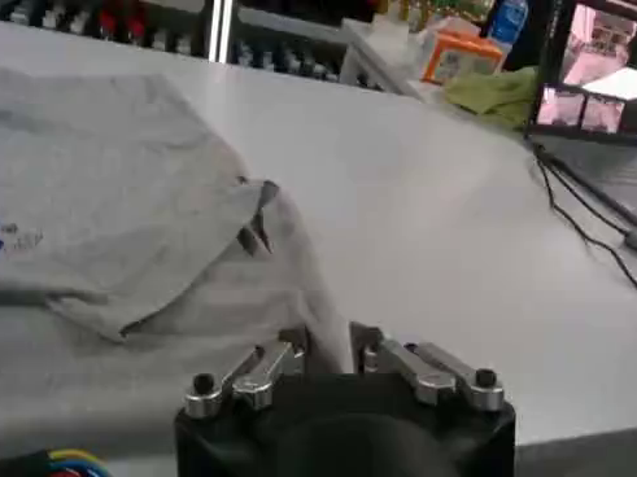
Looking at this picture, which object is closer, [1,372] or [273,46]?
[1,372]

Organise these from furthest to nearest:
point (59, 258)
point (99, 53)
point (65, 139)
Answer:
point (99, 53) → point (65, 139) → point (59, 258)

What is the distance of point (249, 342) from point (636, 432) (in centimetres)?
26.8

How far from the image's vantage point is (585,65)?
72.2 cm

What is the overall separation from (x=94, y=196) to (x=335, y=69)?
1.321 metres

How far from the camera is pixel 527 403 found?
27.6cm

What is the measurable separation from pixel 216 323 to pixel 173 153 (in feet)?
0.676

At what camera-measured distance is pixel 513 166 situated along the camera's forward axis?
61.8 centimetres

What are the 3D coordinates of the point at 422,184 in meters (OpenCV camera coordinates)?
(0.118, -0.061, 0.491)

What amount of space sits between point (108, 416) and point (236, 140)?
32.1cm

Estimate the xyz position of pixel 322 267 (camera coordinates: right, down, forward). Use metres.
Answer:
(0.003, 0.023, 0.332)

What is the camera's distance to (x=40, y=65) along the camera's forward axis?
1.580ft

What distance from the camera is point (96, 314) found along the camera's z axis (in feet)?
0.801

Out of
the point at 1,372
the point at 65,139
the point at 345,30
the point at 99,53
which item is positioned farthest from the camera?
the point at 345,30

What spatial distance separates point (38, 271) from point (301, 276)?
0.167 meters

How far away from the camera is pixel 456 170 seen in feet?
1.807

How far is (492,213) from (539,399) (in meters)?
0.248

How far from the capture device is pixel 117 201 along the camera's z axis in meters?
0.330

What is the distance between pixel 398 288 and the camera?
33.6cm

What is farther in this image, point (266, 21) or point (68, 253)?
point (266, 21)

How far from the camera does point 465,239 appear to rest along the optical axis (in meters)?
0.420

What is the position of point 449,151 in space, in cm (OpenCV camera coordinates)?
(18.3, -12.2, 60.0)

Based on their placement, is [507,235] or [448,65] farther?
[448,65]
